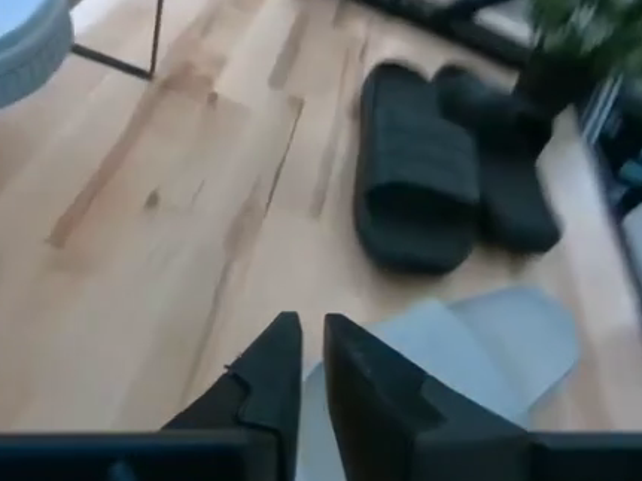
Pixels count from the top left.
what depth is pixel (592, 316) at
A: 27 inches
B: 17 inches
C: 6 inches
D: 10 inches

B: 17 inches

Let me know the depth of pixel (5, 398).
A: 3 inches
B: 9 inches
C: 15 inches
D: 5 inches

B: 9 inches

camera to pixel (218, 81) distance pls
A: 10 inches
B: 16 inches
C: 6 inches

B: 16 inches

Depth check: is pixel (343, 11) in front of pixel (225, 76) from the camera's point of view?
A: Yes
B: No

B: No

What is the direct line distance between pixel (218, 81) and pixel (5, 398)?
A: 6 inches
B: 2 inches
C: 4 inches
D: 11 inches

D: 11 inches

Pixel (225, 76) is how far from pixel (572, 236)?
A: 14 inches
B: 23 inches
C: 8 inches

A: 14 inches

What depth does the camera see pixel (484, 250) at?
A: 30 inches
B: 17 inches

B: 17 inches

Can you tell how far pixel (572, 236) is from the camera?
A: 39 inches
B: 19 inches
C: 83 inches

B: 19 inches

